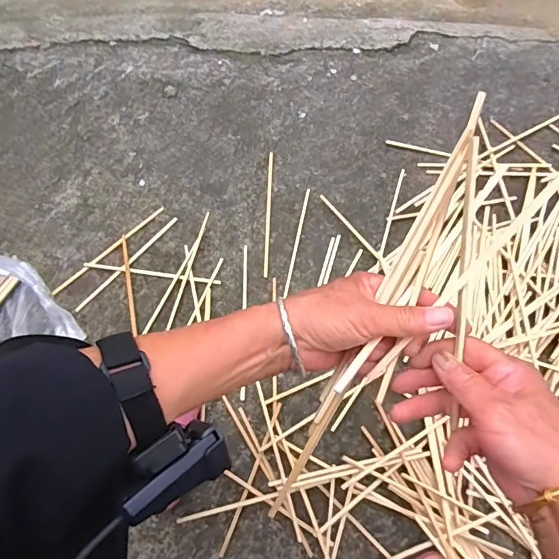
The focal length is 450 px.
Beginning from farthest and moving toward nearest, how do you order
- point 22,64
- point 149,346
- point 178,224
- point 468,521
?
point 22,64 > point 178,224 > point 468,521 > point 149,346

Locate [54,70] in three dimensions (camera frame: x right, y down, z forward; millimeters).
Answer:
(-435, -404, 871)

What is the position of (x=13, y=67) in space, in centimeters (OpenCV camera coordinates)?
(-51.2, -40.7, 86.5)

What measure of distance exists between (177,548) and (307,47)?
90.8 centimetres

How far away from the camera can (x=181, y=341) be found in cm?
29.6

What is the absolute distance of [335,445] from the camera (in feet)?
2.247

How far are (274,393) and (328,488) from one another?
0.521 ft

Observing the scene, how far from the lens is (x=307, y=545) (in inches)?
25.59

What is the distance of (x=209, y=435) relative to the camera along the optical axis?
0.969 ft

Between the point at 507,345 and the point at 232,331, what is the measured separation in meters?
0.545

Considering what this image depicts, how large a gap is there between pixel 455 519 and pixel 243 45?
0.904 m

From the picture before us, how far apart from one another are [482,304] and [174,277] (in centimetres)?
50.2

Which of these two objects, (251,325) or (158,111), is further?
(158,111)

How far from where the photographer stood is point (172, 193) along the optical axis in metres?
0.799

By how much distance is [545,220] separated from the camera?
0.759 meters

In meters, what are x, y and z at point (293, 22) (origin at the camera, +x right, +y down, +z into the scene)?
(0.030, -0.534, 0.935)

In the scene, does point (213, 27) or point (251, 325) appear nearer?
point (251, 325)

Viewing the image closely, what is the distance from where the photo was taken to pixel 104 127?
827 millimetres

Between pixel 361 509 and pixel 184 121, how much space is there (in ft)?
2.355

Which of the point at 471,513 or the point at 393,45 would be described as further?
the point at 393,45

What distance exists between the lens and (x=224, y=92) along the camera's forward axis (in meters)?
0.854

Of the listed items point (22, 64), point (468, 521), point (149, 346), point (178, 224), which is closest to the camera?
point (149, 346)

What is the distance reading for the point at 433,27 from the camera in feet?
2.990
